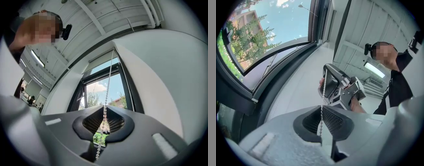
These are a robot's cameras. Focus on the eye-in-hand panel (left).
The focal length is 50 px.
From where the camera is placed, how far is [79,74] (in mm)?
829

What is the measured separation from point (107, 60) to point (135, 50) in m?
0.675

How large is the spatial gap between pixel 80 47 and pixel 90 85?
1.260 metres

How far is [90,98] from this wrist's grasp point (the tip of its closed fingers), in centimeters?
68.0

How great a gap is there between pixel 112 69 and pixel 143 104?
1.642ft

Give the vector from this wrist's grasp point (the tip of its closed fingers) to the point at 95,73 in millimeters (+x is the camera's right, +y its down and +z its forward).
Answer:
(-138, -175, 588)

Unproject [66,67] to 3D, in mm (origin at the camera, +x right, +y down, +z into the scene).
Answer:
(-1456, -530, 1503)

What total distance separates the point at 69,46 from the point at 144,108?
2053 mm

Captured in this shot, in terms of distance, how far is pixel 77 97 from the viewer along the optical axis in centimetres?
63.3

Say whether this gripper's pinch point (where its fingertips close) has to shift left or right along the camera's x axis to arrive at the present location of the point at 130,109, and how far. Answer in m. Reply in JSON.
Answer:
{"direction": "right", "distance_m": 0.158}

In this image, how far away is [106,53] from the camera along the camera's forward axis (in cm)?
102.6

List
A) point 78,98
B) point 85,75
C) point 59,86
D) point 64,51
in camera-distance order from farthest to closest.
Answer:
point 64,51 → point 85,75 → point 78,98 → point 59,86

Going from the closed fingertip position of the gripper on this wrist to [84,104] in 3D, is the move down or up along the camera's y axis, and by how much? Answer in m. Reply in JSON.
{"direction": "down", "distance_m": 0.294}

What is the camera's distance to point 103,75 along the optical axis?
2.184 ft

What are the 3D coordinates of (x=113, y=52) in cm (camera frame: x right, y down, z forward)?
(14.5, -57.9, 86.1)

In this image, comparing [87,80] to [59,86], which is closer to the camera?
[59,86]

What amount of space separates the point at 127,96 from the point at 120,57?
1.744 ft

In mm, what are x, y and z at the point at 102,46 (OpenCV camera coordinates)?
(-66, -829, 982)

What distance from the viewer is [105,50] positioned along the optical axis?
102.6 cm

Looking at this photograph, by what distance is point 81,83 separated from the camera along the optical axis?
786mm

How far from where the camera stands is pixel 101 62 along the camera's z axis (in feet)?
2.660

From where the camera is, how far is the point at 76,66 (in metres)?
0.812

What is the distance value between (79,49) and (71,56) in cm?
42.0

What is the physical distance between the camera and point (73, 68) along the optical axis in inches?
29.78

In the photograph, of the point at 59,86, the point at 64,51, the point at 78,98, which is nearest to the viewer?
the point at 59,86

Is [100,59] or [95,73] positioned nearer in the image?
[95,73]

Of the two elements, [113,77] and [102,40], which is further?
[102,40]
